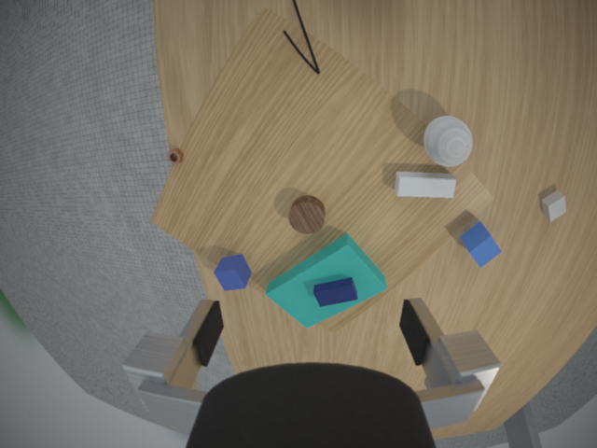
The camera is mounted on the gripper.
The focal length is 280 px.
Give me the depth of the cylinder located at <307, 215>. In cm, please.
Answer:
about 35.5 cm
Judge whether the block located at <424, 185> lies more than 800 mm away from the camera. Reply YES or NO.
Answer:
NO
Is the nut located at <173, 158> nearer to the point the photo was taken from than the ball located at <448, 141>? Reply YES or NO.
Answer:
NO
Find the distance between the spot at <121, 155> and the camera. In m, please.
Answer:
about 1.125 m
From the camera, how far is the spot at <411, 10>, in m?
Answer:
about 0.232 m
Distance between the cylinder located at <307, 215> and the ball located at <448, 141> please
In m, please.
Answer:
about 0.188 m
